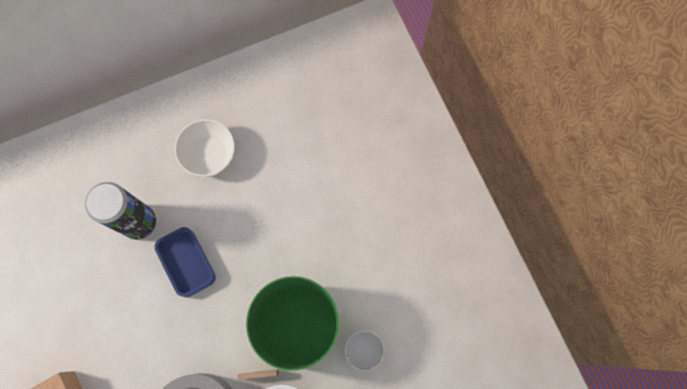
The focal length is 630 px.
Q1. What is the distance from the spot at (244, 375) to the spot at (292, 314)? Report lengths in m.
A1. 0.104

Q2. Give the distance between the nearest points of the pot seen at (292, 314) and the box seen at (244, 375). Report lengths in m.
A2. 0.008

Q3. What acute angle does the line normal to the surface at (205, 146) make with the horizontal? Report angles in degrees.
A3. 90

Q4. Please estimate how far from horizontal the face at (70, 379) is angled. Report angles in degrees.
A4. 90

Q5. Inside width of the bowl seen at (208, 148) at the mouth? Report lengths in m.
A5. 0.082

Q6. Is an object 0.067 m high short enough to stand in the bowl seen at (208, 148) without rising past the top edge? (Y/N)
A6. N

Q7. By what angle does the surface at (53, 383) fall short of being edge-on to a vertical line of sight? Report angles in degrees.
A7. 90

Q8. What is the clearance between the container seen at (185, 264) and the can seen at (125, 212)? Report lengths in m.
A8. 0.019

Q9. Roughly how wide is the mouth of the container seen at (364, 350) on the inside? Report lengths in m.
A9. 0.050

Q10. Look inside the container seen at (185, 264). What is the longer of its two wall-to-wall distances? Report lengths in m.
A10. 0.083

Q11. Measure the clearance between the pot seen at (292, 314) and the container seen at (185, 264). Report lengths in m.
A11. 0.077

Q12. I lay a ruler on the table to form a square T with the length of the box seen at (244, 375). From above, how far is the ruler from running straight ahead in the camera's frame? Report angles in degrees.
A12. 6

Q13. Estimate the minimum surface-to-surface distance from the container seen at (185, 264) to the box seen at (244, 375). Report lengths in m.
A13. 0.128

